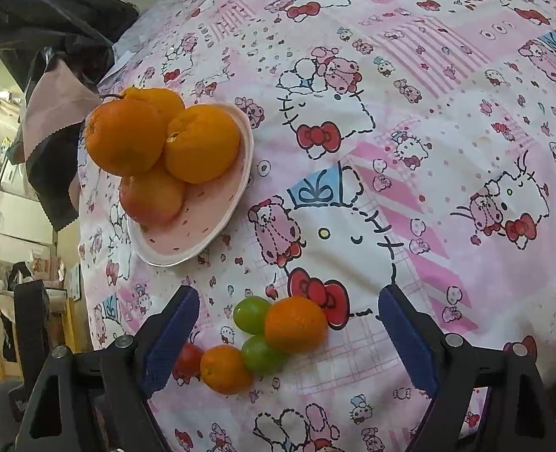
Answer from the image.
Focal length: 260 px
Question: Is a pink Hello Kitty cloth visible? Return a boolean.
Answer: True

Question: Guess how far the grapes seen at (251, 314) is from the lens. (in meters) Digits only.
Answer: 0.192

